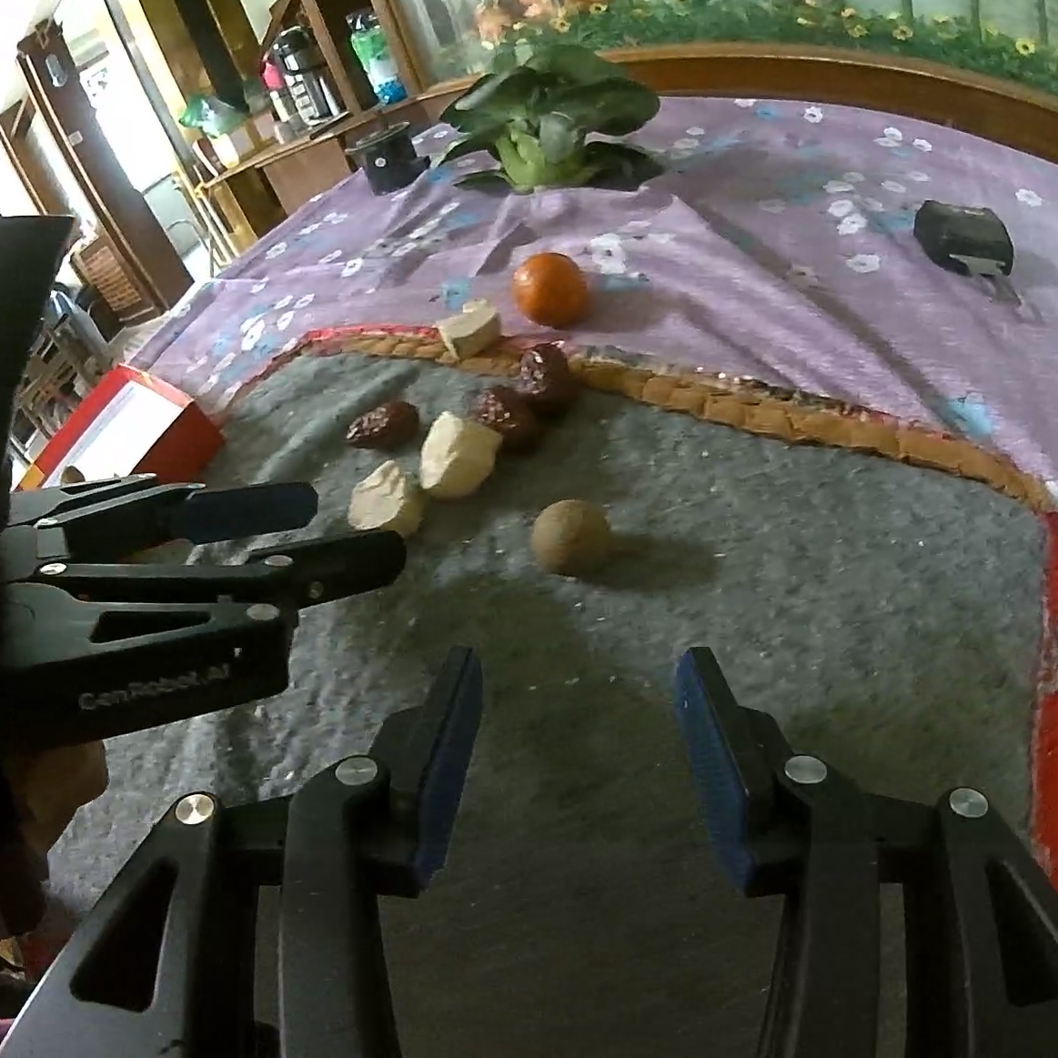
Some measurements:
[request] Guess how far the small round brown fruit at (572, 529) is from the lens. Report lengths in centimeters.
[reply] 15
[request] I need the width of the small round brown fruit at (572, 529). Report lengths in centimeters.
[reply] 2
